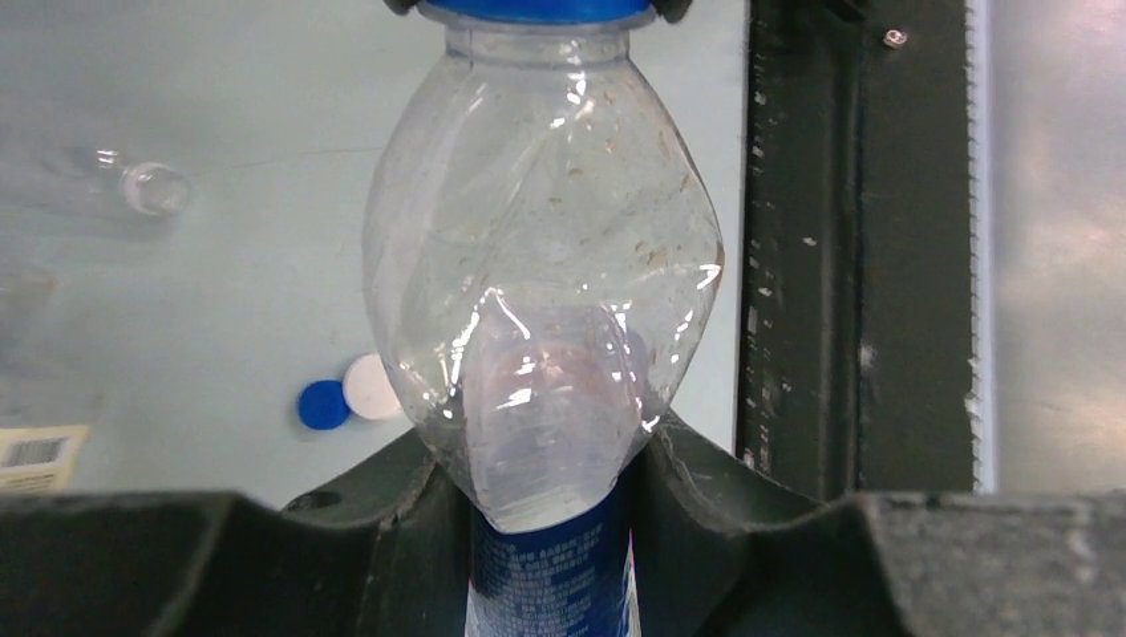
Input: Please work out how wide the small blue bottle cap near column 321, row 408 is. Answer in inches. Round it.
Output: 1
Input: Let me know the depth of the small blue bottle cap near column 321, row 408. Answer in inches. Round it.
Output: 13
